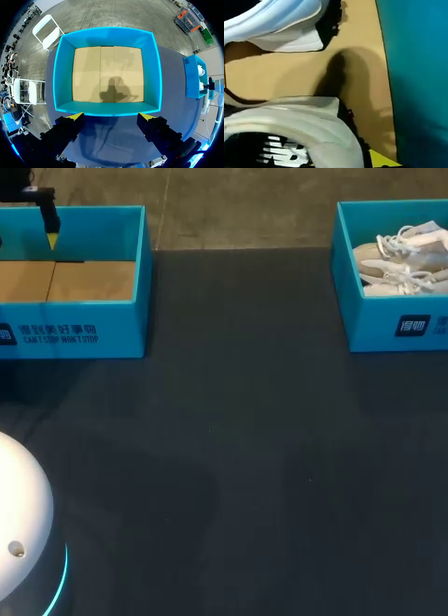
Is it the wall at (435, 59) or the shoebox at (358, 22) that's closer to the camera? the wall
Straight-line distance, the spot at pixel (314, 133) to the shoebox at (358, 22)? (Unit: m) 0.142 m
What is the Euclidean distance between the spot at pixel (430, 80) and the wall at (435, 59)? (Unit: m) 0.016 m
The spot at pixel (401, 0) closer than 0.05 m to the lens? nope
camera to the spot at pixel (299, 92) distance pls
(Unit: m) 0.171 m
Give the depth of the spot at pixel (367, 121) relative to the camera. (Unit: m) 0.172 m
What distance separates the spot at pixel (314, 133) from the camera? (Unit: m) 0.079 m
